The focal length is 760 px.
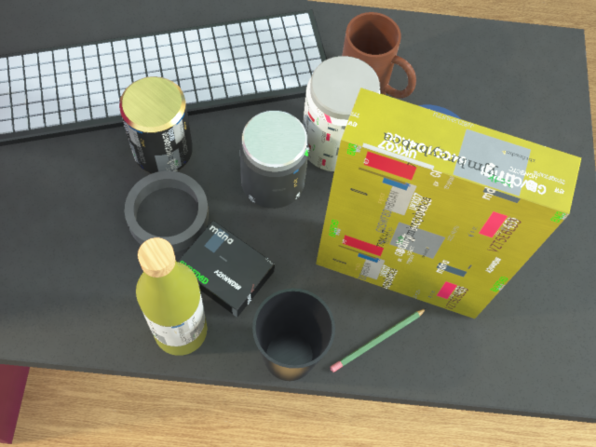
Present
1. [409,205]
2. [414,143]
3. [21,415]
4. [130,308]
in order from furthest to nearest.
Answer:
1. [21,415]
2. [130,308]
3. [409,205]
4. [414,143]

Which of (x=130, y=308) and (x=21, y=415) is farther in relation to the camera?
(x=21, y=415)

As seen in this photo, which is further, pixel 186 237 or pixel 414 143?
pixel 186 237

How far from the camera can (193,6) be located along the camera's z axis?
104.4cm

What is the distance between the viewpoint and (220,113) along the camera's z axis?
0.98 m

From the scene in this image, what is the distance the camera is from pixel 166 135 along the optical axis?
0.85 meters

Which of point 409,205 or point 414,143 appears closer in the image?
point 414,143

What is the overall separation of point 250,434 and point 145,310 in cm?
89.0

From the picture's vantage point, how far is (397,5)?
2.01m

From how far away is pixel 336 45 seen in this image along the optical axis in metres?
1.03

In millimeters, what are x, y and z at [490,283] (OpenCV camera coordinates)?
(198, 62, 781)

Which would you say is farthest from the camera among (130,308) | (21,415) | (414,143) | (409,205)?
(21,415)

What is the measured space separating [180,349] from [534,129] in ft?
1.75

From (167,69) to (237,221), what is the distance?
22.9 centimetres

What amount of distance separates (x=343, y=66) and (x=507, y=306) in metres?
0.34

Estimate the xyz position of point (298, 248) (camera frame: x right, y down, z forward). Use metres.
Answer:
(0.001, 0.029, 0.906)

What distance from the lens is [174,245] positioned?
877 millimetres

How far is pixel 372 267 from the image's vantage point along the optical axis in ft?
2.78

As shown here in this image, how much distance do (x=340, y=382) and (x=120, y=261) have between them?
0.29 meters

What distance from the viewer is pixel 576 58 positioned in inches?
40.98

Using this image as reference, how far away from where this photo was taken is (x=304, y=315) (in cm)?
80.9

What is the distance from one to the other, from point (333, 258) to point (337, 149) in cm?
13.1

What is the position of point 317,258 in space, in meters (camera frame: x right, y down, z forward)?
(0.022, 0.041, 0.880)
